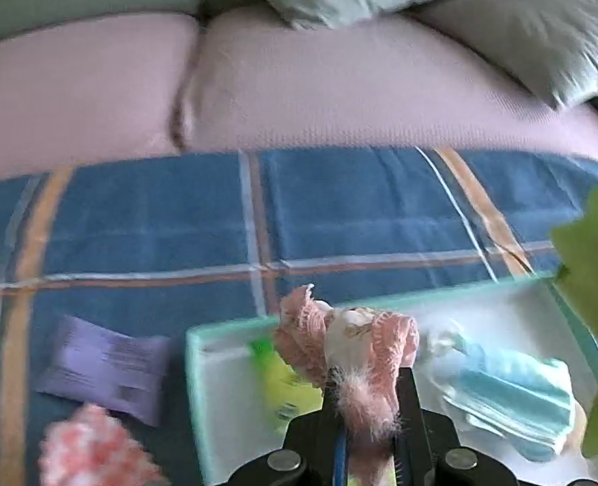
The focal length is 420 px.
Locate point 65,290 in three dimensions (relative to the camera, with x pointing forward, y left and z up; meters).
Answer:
(0.292, 0.188, -0.034)

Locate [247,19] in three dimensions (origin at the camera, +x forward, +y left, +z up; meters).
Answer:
(0.711, 0.113, 0.429)

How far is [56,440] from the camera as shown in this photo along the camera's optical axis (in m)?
0.190

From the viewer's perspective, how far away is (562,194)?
40.9 centimetres

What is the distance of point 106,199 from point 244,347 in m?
0.201

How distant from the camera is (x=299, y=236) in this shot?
342mm

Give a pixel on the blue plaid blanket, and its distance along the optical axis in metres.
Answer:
[110,230], 0.334 metres

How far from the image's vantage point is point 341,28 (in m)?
0.650

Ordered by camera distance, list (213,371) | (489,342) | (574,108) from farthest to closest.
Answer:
(574,108) → (489,342) → (213,371)

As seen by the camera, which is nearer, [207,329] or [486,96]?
[207,329]

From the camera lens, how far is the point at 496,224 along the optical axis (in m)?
0.368

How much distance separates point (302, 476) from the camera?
0.235ft

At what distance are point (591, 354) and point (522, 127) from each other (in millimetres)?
384

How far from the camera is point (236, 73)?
54.2 centimetres

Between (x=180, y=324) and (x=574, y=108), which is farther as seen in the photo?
(x=574, y=108)

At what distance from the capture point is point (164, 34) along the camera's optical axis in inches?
27.02

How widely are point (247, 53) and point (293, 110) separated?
17.8 cm

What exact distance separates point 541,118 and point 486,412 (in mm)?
509
